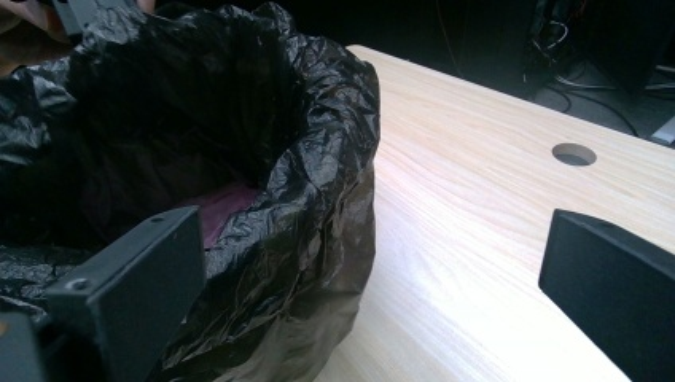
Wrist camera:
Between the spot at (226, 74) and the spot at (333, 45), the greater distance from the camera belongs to the spot at (226, 74).
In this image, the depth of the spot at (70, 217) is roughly 264 mm.
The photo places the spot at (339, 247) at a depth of 184 mm.
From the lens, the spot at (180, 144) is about 292 mm away.
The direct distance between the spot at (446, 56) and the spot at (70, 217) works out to 1640 mm.
